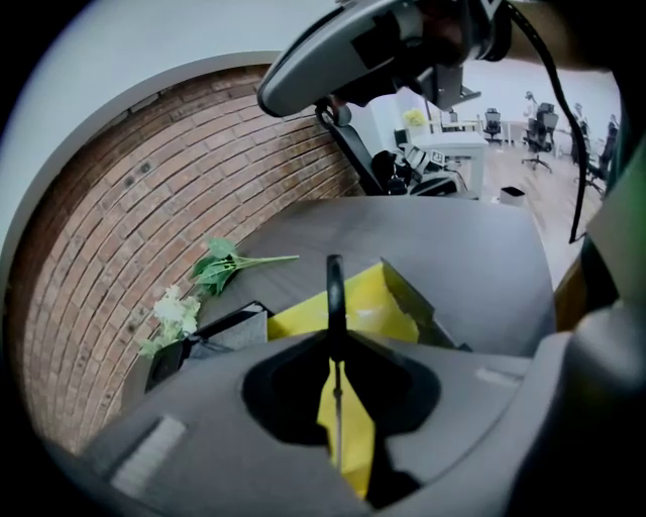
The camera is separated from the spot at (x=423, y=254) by 0.21 m.
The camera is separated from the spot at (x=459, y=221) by 0.22 m.
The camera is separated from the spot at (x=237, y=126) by 0.44 m.
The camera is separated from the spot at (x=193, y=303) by 0.31 m.
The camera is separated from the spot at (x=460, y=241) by 0.19 m.
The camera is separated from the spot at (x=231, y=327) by 0.16 m.
